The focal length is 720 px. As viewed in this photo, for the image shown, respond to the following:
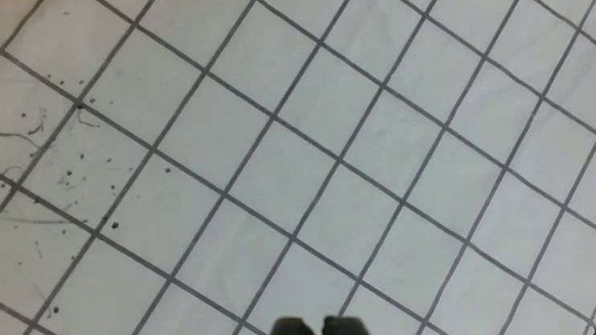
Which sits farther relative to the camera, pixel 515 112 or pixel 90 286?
pixel 515 112

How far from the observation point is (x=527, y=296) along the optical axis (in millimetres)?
384

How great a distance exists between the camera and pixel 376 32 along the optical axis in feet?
1.27

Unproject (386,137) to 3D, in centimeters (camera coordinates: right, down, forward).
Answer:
(4.6, -1.6, 37.9)

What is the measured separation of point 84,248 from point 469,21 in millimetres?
236

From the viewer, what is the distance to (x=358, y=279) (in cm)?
36.3

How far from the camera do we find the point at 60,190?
335 mm

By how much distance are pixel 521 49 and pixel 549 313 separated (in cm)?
14.6

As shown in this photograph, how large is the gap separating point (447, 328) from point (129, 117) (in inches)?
7.51

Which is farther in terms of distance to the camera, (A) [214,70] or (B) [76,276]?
(A) [214,70]

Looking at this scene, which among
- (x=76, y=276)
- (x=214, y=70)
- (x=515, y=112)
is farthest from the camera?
(x=515, y=112)

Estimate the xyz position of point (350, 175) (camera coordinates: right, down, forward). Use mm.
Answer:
(27, 4, 371)

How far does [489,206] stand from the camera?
387 mm

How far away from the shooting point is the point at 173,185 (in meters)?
0.35

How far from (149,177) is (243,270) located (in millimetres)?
64

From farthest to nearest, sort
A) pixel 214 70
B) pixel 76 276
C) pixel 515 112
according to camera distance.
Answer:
1. pixel 515 112
2. pixel 214 70
3. pixel 76 276

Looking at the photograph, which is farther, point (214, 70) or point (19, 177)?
point (214, 70)

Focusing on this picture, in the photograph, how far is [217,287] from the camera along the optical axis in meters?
0.34

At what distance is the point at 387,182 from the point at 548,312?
11.2cm

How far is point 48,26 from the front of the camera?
1.136ft

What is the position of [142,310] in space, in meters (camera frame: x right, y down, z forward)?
(-0.072, 0.066, 0.335)

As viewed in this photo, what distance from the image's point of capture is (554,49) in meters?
0.41

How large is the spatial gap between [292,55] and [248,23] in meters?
0.03
